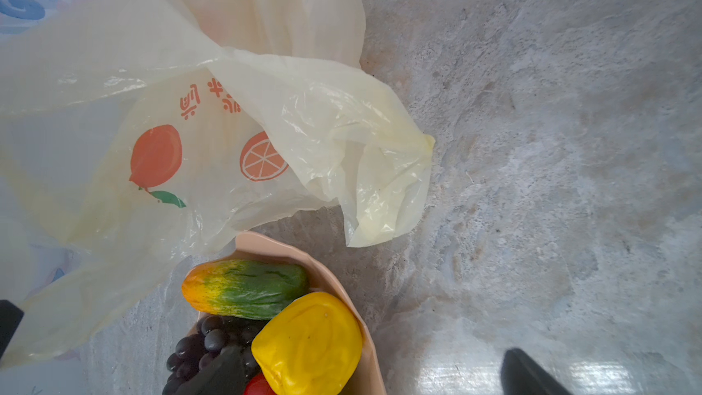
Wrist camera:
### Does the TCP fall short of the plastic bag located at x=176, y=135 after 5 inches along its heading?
yes

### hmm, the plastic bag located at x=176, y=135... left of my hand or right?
left

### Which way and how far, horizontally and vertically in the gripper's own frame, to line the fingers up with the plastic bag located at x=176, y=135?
left by 7.2 inches, up by 1.2 inches

